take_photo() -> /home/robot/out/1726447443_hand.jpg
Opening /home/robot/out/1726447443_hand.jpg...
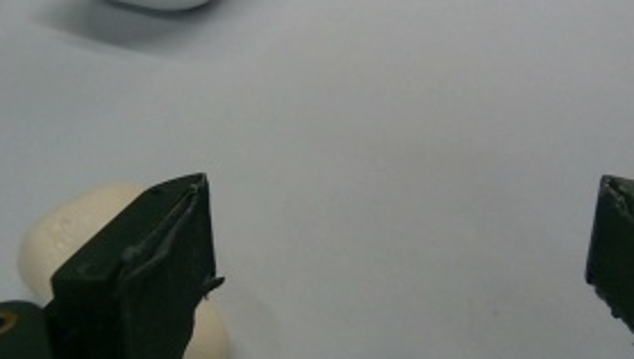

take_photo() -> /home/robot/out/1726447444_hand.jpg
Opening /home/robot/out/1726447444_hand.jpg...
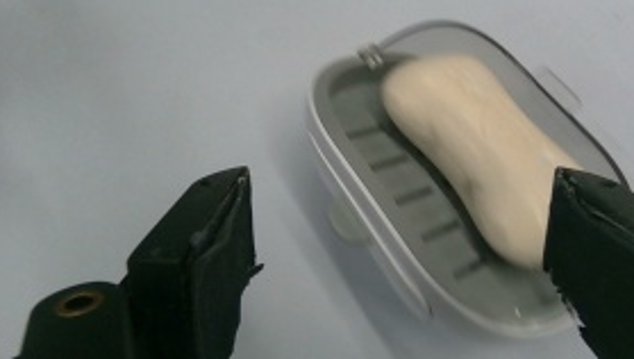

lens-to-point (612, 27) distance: 253 mm.
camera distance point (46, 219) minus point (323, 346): 43 mm.
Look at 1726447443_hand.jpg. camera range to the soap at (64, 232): 173 mm.
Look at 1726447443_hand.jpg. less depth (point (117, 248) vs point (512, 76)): Point (117, 248).
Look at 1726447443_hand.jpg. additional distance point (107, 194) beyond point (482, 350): 30 mm.
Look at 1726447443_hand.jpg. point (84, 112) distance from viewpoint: 268 mm.
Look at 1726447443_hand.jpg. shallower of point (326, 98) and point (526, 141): Point (526, 141).
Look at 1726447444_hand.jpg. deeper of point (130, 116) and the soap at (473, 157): Point (130, 116).
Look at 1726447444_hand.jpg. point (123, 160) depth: 255 mm.
